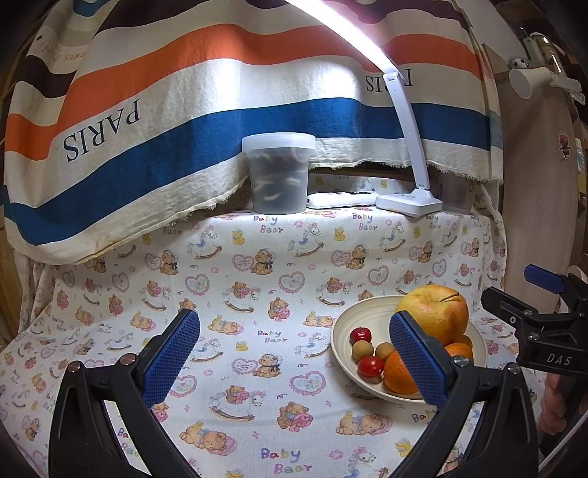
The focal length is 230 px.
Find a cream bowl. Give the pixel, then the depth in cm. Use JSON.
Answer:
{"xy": [341, 331], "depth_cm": 25.9}

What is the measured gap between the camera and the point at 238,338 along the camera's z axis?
26.6cm

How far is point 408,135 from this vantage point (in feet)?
0.992

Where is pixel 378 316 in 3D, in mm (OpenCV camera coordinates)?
(122, 100, 293)

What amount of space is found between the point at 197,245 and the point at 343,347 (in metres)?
0.219

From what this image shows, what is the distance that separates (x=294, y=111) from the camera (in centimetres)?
31.6

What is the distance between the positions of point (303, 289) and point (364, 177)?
242 millimetres

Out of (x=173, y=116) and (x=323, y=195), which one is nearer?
(x=173, y=116)

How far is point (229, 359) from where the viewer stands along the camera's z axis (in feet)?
0.748

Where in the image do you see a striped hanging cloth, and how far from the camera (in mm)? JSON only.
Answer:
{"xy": [146, 121], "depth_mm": 200}

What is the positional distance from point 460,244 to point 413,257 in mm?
120

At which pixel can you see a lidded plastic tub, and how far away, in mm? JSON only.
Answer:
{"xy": [278, 172], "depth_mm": 280}

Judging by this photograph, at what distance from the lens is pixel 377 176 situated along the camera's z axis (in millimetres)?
412

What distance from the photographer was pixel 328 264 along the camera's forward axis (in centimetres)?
31.1

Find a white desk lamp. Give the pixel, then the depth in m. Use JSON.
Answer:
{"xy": [410, 202], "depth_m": 0.299}

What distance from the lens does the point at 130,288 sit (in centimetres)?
27.3

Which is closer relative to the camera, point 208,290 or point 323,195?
point 208,290

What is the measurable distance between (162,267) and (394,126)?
45.4cm

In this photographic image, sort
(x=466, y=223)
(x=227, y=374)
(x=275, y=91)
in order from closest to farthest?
(x=227, y=374), (x=275, y=91), (x=466, y=223)

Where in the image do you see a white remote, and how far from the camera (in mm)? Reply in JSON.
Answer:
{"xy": [341, 199], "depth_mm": 342}

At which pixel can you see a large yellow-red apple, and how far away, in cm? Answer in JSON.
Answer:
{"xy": [434, 320], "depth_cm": 17.6}

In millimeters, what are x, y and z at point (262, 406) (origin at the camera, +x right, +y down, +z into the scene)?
(-28, 147, 168)

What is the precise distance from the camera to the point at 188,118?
21.4 centimetres
